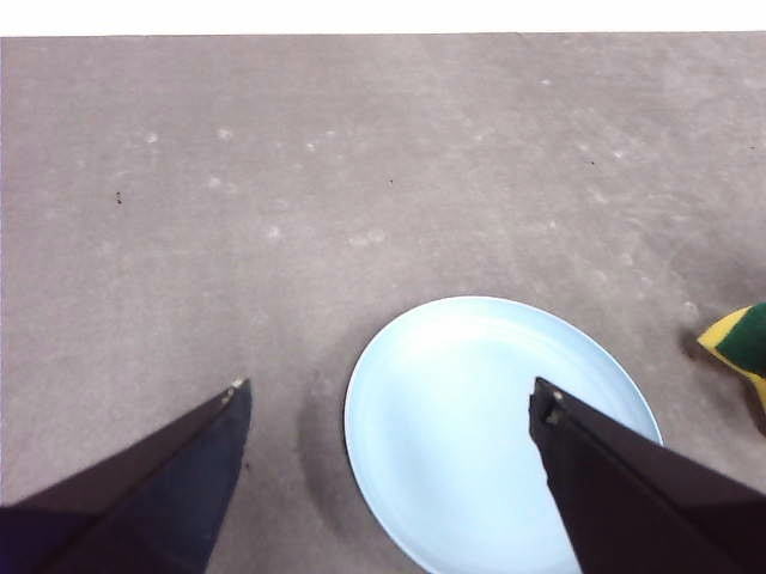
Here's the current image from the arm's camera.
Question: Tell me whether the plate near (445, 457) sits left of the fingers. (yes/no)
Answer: no

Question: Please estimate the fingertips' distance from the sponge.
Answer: 0.373 metres

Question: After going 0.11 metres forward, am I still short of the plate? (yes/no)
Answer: yes

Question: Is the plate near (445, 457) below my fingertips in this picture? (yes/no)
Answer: yes

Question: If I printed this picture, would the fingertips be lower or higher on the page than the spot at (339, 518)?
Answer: higher

